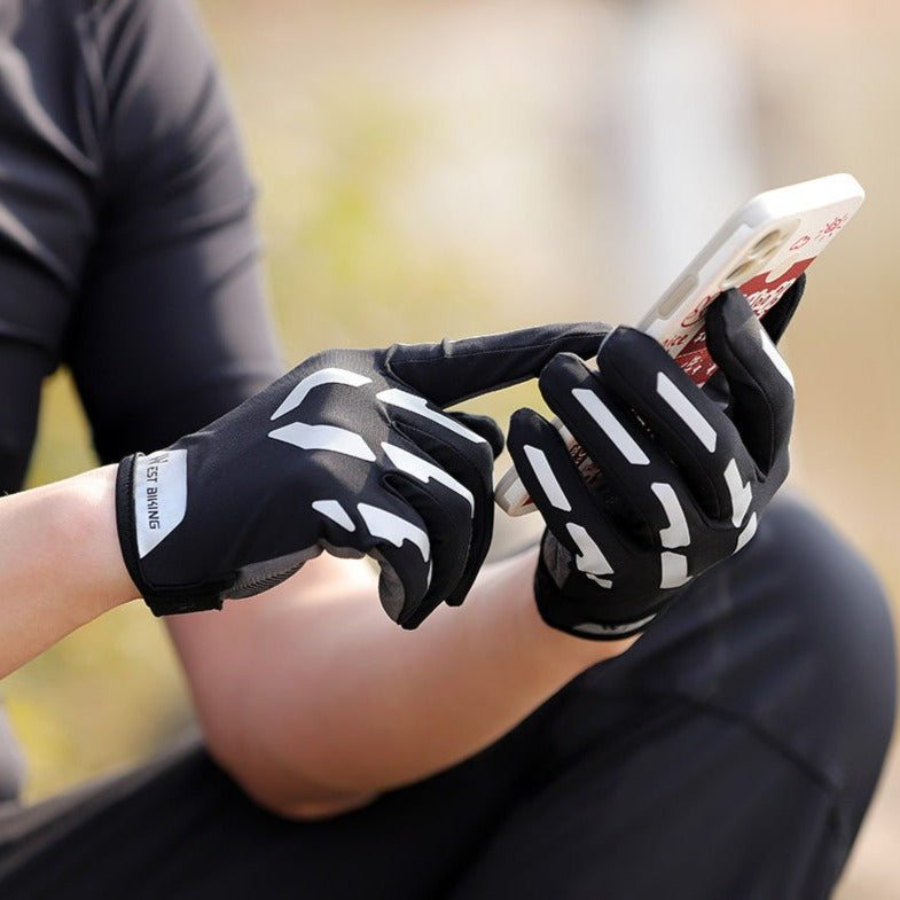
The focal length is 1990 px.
- How broad is the glove on right hand at pixel (334, 475), in cm?
- Roughly 9.8 centimeters
- How long is the smartphone physically, in cm?
- Roughly 16.6 centimeters
- Let me know the depth of the glove cuff at pixel (133, 563). Give it in cm.
- Roughly 68.9 centimeters
- From the camera, how far is the glove on right hand at pixel (334, 475), in cm?
- Roughly 68.2 centimeters
- What's the depth of the smartphone in this frame, in cm?
- Roughly 67.8 centimeters
